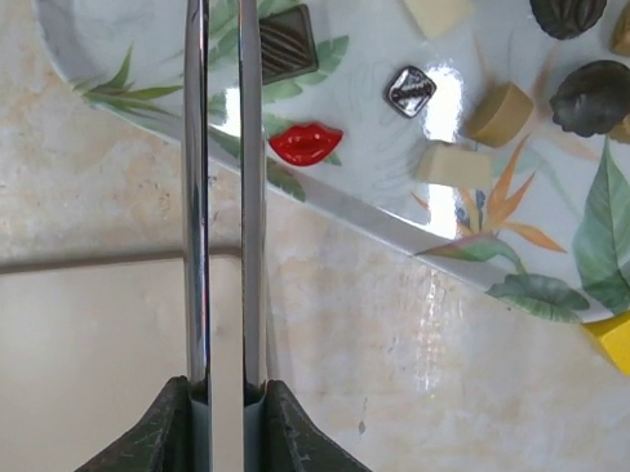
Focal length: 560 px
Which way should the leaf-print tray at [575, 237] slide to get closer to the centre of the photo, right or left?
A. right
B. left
B

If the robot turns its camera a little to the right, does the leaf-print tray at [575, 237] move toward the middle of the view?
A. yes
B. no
A

